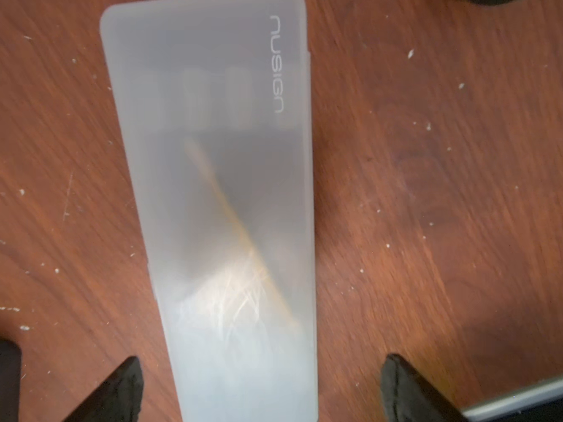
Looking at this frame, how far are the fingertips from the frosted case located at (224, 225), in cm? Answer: Distance from the claw tips to the frosted case located at (224, 225) is estimated at 5.4 cm.
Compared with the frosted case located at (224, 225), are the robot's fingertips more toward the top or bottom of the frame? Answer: The robot's fingertips are nearer the bottom of the frame than the frosted case located at (224, 225).
